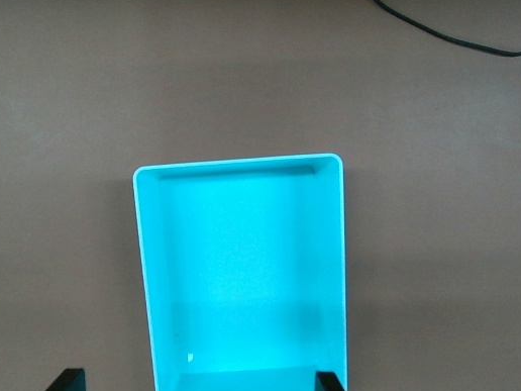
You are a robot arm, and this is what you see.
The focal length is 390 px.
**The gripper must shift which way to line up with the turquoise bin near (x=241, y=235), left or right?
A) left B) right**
B)

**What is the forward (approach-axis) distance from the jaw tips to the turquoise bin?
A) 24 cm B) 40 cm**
B)

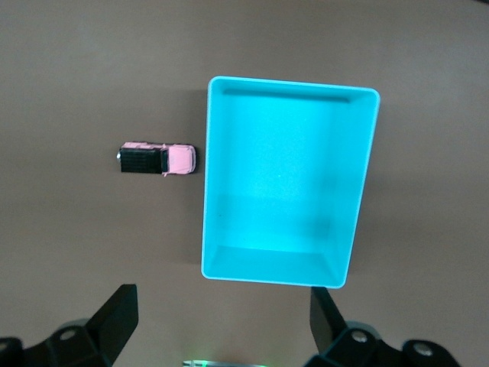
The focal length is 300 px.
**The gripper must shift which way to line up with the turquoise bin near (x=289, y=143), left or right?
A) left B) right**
B)

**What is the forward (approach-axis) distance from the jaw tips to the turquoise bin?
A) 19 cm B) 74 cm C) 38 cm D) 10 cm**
C)

